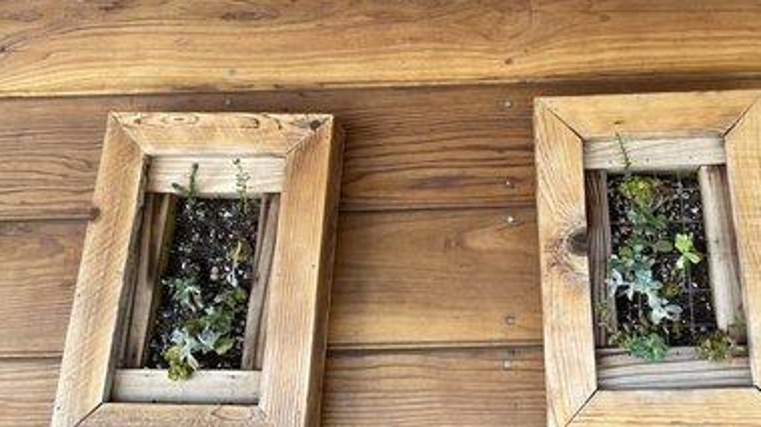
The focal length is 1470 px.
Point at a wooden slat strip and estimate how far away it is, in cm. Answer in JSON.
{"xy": [149, 275], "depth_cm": 180.8}
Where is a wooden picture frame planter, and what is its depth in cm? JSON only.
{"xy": [735, 271], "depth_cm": 177.9}
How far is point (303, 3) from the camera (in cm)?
202.6
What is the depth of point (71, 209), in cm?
192.1
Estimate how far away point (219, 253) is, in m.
1.836
